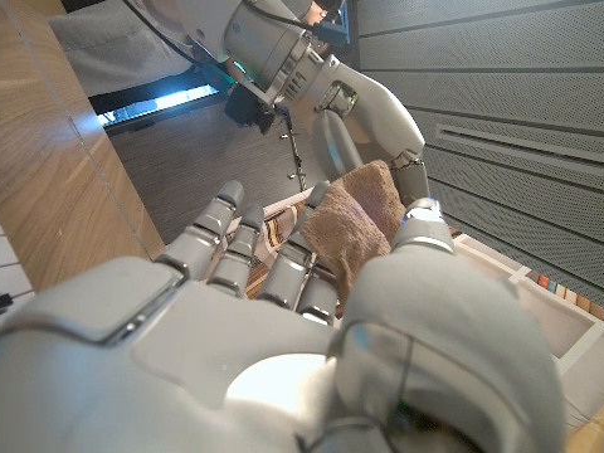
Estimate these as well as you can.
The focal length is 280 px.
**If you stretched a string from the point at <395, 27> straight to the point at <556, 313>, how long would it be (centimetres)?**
approx 172.0 centimetres

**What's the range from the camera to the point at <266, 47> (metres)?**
That's 0.220 metres.

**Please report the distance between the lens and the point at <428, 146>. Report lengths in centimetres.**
Somewhere near 184.8 centimetres.

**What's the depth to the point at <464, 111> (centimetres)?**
I'd say 156.6 centimetres.

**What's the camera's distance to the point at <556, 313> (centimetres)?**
Close to 65.4 centimetres.

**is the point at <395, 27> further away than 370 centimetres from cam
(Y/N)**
N.

